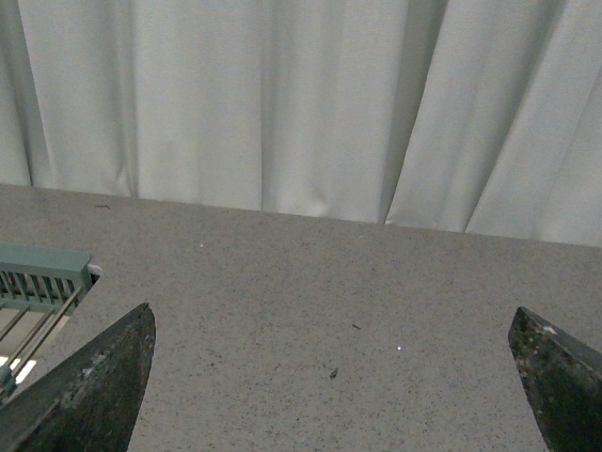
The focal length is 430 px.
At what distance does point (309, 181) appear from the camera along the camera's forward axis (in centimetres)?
67.1

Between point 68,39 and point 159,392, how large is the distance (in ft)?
1.58

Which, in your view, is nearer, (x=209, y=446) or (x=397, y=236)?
(x=209, y=446)

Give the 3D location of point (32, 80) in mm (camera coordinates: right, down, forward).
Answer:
(-395, -213, 618)

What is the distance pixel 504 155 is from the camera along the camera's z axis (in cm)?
60.5

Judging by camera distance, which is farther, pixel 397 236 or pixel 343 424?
pixel 397 236

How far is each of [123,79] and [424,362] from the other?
55.2 cm

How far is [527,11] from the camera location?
1.741 ft

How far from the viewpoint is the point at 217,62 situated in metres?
0.58

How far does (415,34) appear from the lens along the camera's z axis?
0.56 metres

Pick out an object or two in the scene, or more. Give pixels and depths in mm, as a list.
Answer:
- pale green slatted rack (13, 289): 526 mm

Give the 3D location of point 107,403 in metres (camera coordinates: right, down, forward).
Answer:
(-0.036, 0.032, 0.076)

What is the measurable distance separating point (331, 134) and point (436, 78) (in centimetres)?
15.7

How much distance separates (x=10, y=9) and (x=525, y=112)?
0.70 m

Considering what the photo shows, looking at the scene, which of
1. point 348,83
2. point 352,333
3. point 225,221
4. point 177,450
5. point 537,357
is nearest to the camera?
point 537,357

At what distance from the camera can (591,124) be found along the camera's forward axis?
58.6cm

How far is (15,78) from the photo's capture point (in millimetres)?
622

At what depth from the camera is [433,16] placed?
550mm
